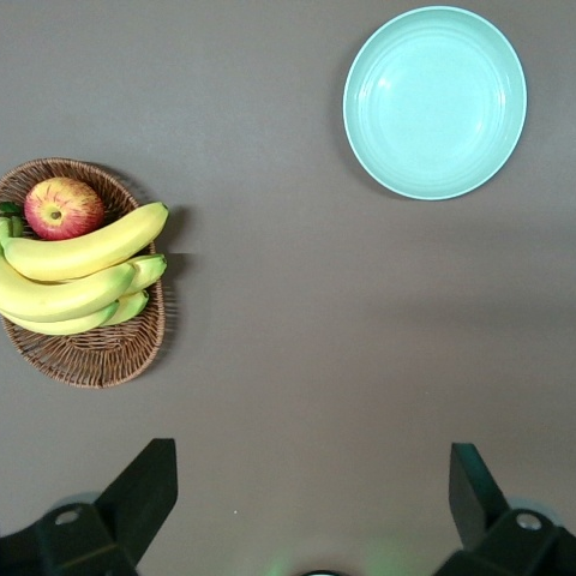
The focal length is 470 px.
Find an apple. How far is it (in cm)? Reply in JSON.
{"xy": [63, 208], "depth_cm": 49.2}
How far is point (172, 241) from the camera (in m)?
0.57
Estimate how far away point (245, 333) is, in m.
0.59
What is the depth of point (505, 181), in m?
0.54
